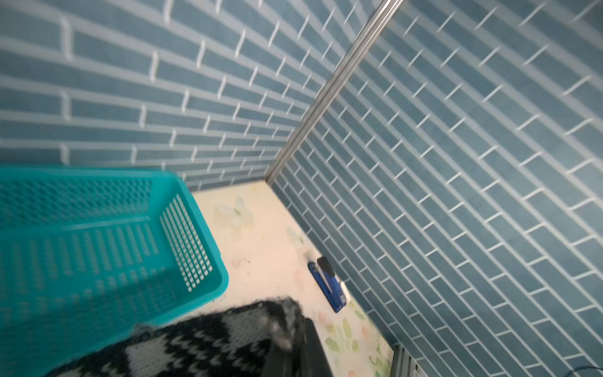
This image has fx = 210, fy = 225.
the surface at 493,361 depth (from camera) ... 0.604 m
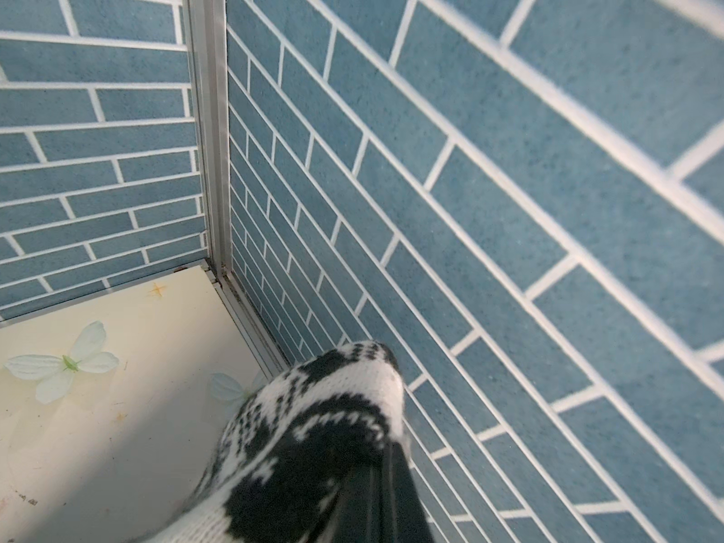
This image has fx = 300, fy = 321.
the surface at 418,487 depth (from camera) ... 0.359 m
